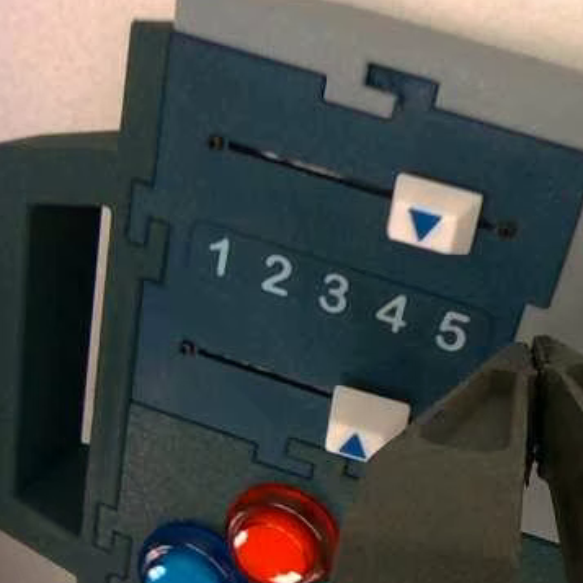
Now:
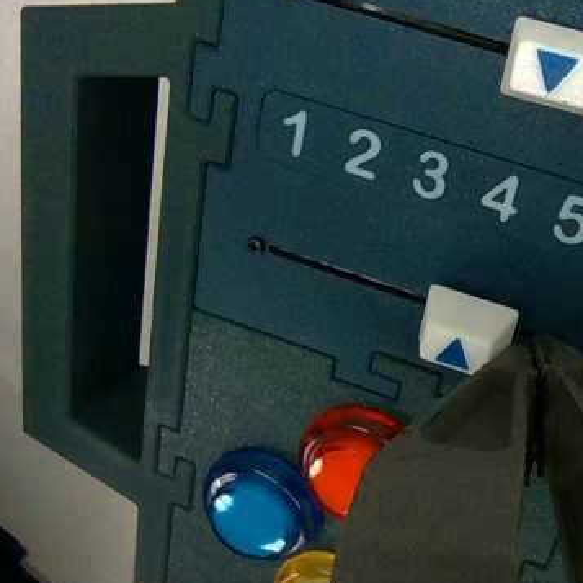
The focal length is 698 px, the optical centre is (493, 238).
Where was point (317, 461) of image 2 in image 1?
[241, 534]
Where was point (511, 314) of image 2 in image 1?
[404, 408]
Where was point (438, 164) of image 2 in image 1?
[340, 284]
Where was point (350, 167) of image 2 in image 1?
[266, 285]
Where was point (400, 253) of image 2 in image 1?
[310, 357]
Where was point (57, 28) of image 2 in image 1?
[12, 165]
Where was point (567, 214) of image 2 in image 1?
[447, 327]
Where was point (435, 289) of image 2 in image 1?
[339, 389]
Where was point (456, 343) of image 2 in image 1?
[355, 437]
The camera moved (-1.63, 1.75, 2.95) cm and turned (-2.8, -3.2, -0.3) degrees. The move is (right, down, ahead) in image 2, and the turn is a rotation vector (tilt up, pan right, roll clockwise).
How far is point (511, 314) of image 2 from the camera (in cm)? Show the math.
Same point in image 1: (404, 408)
Lens distortion: small
Corrected for the turn = (404, 408) rotated by (2.8, 3.2, 0.3) degrees = (443, 371)
Disparity in x = 443 - 511 = -68 px
Pixels from centre = 443 - 493 = -50 px
Depth = (focal length · move right - pixels from centre · move ahead) / disparity = (698 · (-1.63) - (-50) · 2.95) / (-68) = (-1137.74 - (-147.5)) / (-68) = -990.24 / (-68) = 14.6 cm
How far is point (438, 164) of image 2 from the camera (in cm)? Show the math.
Same point in image 1: (340, 284)
Lens distortion: small
Corrected for the turn = (340, 284) rotated by (2.8, 3.2, 0.3) degrees = (381, 249)
Disparity in y = 249 - 164 = 85 px
Pixels from centre = 249 - 238 = 11 px
Depth = (focal length · move down - pixels from centre · move ahead) / disparity = (698 · 1.75 - 11 · 2.95) / 85 = (1221.5 - 32.45) / 85 = 1189.05 / 85 = 14.0 cm
